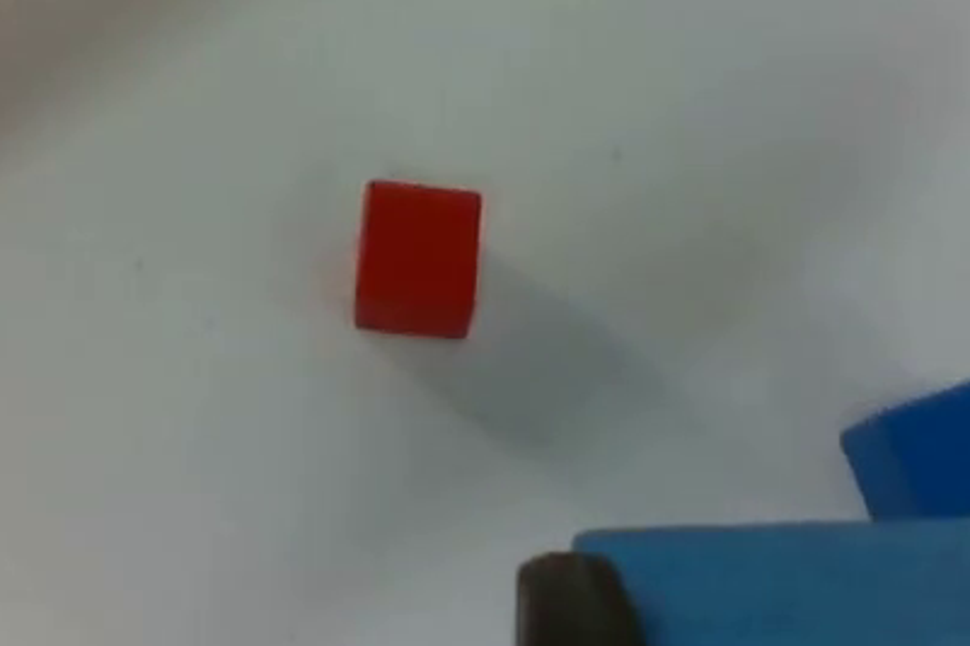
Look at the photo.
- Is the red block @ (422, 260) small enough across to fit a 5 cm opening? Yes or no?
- yes
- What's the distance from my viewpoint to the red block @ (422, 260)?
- 0.345 m
